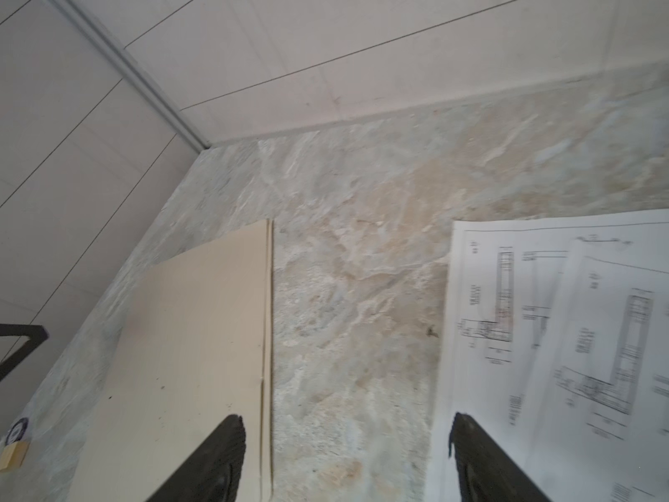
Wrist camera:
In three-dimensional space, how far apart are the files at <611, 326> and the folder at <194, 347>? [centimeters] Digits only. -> 40
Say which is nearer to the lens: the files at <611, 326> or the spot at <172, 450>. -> files at <611, 326>
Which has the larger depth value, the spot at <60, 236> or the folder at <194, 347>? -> spot at <60, 236>
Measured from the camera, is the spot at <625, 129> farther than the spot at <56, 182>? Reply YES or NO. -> NO
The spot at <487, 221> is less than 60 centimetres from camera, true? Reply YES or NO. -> YES
